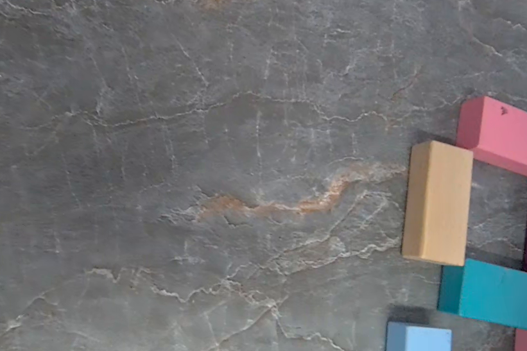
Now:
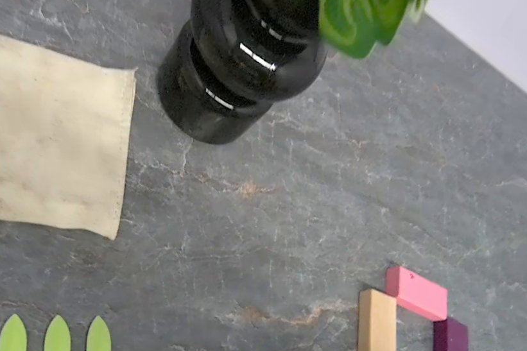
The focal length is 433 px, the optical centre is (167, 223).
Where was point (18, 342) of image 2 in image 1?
out of view
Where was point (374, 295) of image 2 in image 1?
[436, 150]
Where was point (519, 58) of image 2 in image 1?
out of view
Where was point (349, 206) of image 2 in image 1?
[402, 2]
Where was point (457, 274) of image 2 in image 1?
out of view
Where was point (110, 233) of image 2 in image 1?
out of view
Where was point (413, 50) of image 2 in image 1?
out of view
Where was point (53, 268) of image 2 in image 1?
out of view
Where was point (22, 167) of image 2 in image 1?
out of view
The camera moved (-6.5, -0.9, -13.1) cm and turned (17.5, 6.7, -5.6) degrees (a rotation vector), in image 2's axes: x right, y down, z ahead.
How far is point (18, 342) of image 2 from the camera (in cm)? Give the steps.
In image 1: out of view, so can't triangulate
Estimated depth ≈ 26.4 cm
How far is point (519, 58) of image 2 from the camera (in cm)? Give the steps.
In image 1: out of view, so can't triangulate
Estimated depth ≈ 58.4 cm
